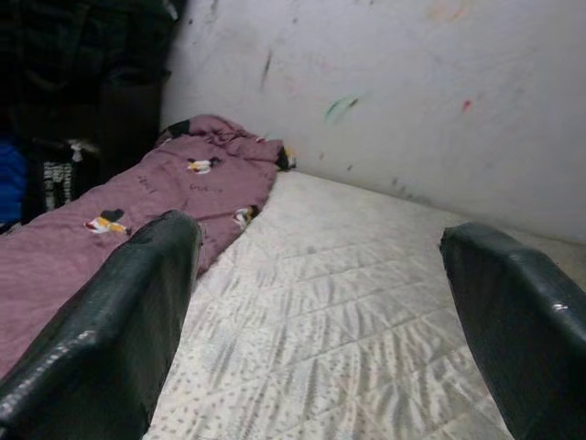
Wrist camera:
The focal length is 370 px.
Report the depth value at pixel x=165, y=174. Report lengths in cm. Around 107.6 cm.
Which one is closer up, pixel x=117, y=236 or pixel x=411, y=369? Pixel x=411, y=369 is the nearer one.
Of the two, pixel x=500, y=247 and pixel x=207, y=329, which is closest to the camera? Pixel x=500, y=247 is nearer.
